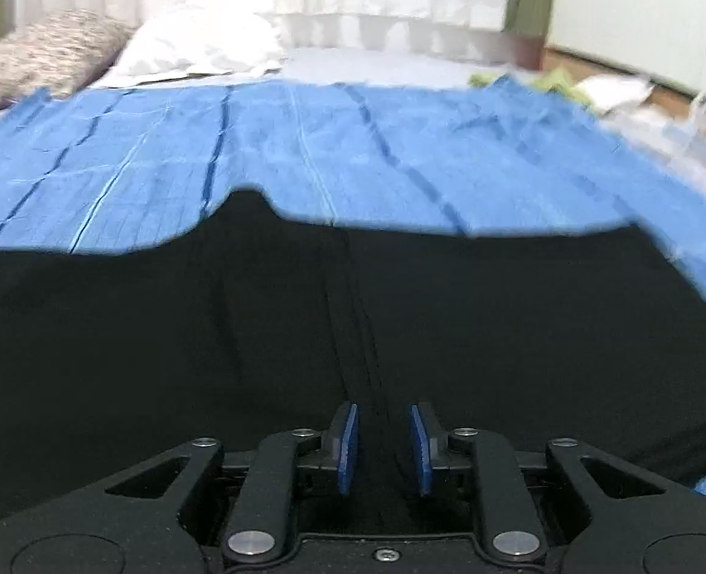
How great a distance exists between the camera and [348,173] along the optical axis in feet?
1.448

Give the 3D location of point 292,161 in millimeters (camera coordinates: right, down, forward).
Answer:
(-64, -130, 454)

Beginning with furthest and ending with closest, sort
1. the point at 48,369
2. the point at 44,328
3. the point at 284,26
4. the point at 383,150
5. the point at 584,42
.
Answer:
the point at 284,26 → the point at 584,42 → the point at 383,150 → the point at 44,328 → the point at 48,369

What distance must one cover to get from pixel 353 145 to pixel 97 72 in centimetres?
102.2

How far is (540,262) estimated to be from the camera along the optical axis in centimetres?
29.3

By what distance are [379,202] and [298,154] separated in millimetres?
138

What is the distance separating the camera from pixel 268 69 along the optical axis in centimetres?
103.9

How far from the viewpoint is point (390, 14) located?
60.22 inches

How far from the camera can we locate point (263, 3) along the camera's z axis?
141.8 centimetres

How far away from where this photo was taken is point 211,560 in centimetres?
5.7

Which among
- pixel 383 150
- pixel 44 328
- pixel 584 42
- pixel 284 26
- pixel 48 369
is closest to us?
pixel 48 369

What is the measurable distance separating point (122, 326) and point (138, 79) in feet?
3.170

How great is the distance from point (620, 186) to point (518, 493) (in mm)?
545

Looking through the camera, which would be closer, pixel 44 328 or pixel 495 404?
pixel 495 404

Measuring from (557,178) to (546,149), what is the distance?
0.137 metres

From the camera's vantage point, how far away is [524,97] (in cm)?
78.6

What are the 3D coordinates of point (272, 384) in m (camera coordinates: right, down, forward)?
(-0.036, 0.043, 0.195)

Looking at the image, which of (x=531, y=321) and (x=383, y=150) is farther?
(x=383, y=150)

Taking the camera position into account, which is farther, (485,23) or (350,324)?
(485,23)

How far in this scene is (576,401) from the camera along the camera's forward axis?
0.634 ft

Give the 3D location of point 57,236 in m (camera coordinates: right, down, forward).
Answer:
(-0.246, -0.043, 0.315)

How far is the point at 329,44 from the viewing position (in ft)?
5.242

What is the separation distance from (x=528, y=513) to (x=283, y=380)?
14.8cm
